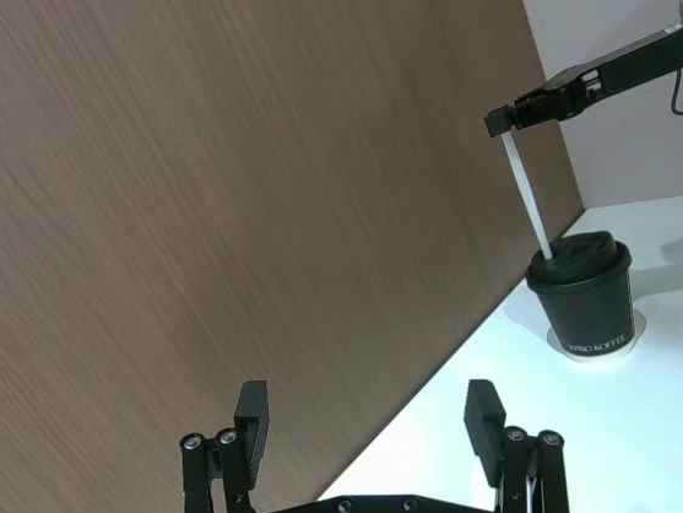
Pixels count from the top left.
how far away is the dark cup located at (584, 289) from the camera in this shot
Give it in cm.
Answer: 40.6
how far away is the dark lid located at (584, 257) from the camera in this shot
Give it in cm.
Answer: 40.7
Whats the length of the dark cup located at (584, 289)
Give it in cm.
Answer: 11.3
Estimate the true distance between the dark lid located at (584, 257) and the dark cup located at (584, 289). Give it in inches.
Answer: 1.1
